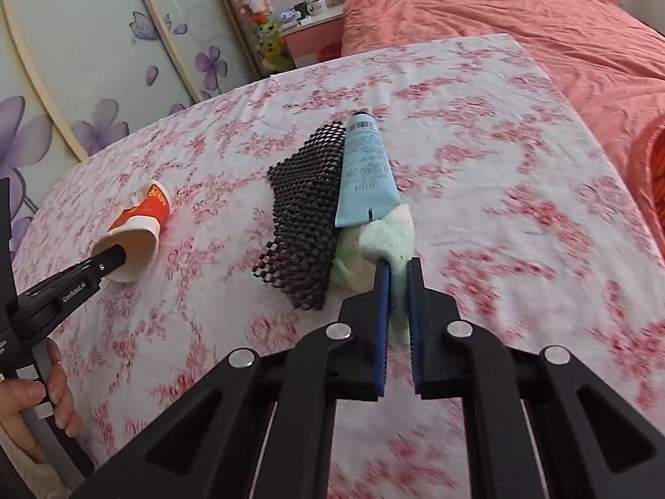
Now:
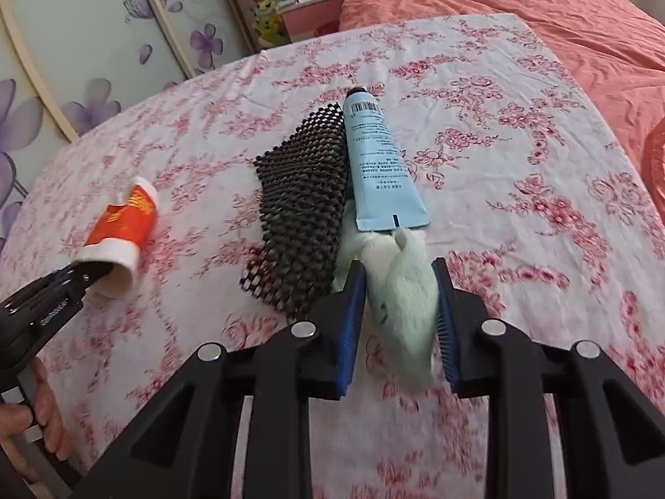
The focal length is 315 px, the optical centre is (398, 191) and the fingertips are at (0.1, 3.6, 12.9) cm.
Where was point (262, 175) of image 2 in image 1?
[274, 184]
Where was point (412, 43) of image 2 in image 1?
[412, 66]
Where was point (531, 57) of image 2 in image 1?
[522, 75]
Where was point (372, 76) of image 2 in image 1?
[376, 99]
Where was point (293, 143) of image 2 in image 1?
[301, 155]
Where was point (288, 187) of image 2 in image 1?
[296, 194]
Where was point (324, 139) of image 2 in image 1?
[328, 152]
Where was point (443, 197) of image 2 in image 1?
[442, 205]
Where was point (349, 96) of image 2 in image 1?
[353, 117]
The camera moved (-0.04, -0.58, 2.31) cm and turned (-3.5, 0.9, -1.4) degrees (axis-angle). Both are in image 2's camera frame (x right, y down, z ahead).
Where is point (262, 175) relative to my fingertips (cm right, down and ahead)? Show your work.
In image 1: (274, 184)
Lens distortion: too large to triangulate
Depth ≈ 19.4 cm
Right of the camera ≈ -9.0 cm
Down from the camera ≈ -1.1 cm
Offset = (right, down, depth) − fingertips = (-9.0, -1.1, 19.4) − (0.1, 3.6, 12.9) = (-9.1, -4.7, 6.5) cm
Between the fingers? no
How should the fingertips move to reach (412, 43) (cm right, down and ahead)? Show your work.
In image 1: (412, 66)
Lens distortion: small
With the camera's turn undone = (412, 66) rotated by (3.5, -0.9, 1.4) degrees = (411, 44)
Disparity in x = 411 − 412 = -1 px, too small to triangulate
Depth ≈ 29.1 cm
Right of the camera ≈ 1.4 cm
Down from the camera ≈ -14.9 cm
Offset = (right, down, depth) − fingertips = (1.4, -14.9, 29.1) − (0.1, 3.6, 12.9) = (1.3, -18.5, 16.2) cm
Between the fingers? no
